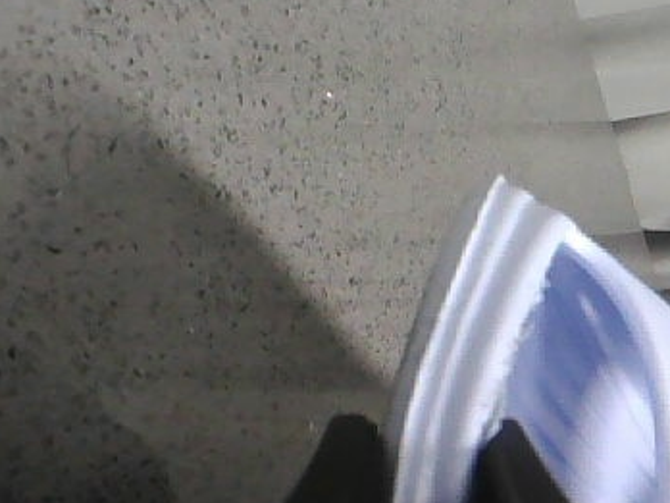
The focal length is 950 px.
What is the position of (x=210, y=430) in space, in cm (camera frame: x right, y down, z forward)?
(-3.2, 4.7, 25.6)

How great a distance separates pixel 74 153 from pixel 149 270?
1.41 inches

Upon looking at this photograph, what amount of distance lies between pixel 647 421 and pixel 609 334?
0.014 metres

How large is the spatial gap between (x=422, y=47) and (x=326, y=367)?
0.519ft

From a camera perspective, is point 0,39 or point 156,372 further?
point 156,372

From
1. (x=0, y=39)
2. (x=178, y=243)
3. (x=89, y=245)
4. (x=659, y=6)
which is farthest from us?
(x=659, y=6)

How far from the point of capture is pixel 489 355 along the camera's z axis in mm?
103

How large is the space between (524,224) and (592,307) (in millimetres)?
27

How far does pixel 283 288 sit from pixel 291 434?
0.045 metres

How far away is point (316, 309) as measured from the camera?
0.310 m

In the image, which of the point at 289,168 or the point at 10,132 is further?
the point at 289,168

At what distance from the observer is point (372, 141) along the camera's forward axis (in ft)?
1.158

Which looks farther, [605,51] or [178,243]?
[605,51]

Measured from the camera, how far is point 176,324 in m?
0.244

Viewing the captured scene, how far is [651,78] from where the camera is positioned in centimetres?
74.2

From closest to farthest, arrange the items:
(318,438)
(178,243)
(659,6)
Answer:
(178,243), (318,438), (659,6)

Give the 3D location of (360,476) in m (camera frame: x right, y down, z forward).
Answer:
(0.003, 0.023, 0.097)

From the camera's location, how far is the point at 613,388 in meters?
0.139

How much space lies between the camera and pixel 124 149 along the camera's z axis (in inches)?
8.98

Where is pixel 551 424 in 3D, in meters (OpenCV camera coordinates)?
(0.031, 0.025, 0.133)

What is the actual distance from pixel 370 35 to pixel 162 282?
0.508 feet

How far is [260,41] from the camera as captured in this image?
0.930 ft

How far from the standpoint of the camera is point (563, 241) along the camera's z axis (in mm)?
124
